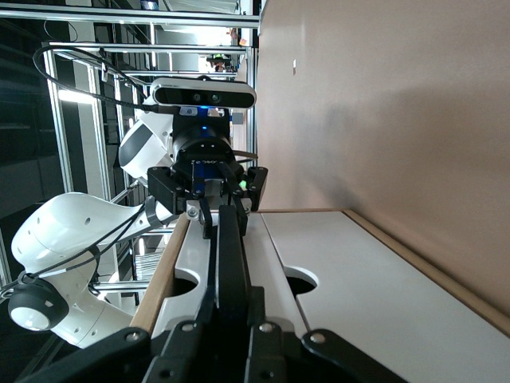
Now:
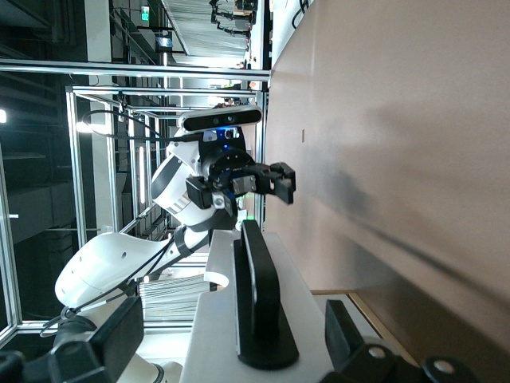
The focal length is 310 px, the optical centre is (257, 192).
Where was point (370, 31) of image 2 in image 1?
out of view
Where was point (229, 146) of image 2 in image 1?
moved
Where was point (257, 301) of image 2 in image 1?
moved
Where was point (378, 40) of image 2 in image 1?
out of view
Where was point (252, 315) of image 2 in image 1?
moved
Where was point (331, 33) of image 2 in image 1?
out of view
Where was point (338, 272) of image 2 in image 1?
[335, 195]
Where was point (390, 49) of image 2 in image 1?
out of view
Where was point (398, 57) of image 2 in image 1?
out of view
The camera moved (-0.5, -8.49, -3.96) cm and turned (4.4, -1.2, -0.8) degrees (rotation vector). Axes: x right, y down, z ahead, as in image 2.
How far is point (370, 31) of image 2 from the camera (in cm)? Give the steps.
Match in image 1: out of view, so can't triangulate
Estimated depth: about 37.8 cm
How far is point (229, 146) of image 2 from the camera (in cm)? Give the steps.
Match in image 1: it moved, so can't triangulate
Estimated depth: about 43.4 cm
